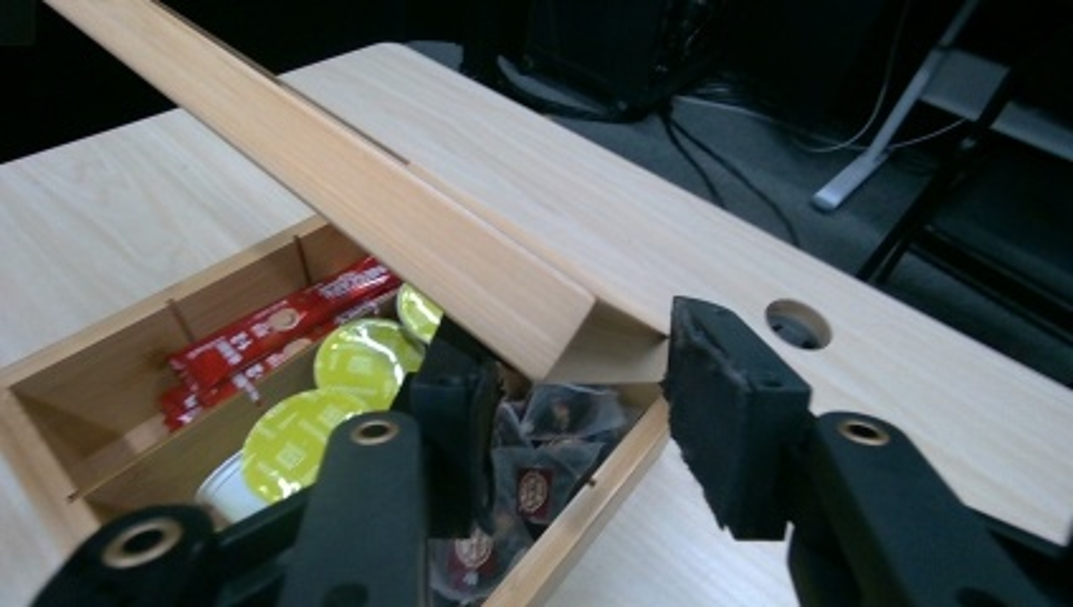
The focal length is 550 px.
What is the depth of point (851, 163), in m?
1.770
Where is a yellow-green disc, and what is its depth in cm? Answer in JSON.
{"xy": [284, 446], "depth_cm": 21.9}
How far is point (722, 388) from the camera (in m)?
0.076
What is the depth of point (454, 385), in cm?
7.2
